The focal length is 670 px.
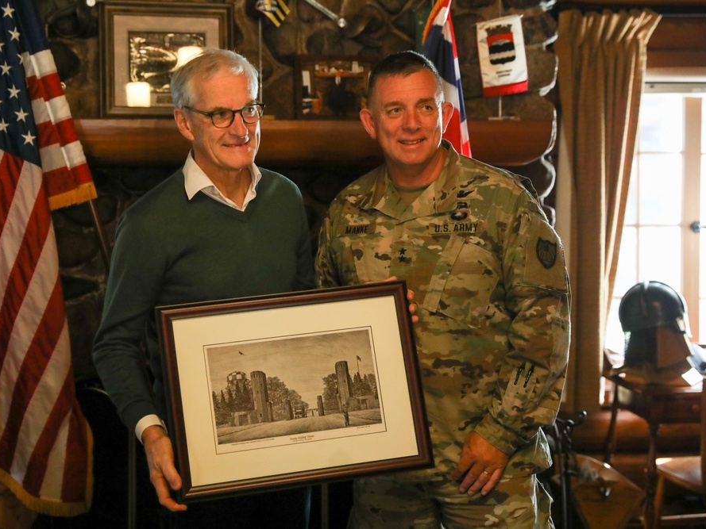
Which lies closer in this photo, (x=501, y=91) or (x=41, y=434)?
(x=41, y=434)

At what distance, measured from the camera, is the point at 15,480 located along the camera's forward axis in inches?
88.6

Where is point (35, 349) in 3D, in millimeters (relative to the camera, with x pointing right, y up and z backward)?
(-1089, -291, -2293)

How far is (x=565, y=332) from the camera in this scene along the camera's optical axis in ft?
5.11

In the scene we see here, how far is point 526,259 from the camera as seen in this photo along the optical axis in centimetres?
154

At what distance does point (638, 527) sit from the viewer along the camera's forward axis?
3.25 meters

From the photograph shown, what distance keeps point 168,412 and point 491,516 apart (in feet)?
2.56

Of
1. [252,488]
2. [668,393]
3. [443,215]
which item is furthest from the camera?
[668,393]

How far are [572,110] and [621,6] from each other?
0.59 m

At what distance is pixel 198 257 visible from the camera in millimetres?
1559

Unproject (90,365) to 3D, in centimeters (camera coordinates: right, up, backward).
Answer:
(-108, -41, -274)

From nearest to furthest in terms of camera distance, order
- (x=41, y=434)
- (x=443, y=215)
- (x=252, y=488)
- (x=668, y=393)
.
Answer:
(x=252, y=488) → (x=443, y=215) → (x=41, y=434) → (x=668, y=393)

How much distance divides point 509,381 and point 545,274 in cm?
26

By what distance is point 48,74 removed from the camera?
2.31 m

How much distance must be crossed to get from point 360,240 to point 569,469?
176 centimetres

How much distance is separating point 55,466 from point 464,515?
1477 millimetres

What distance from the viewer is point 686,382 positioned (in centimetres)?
283

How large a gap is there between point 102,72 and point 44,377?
3.97 feet

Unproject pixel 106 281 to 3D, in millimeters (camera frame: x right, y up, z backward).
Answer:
(-1021, -72, -2770)

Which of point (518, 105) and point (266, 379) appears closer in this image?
point (266, 379)

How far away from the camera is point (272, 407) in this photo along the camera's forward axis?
1.41 metres

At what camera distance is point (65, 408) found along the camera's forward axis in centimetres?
232
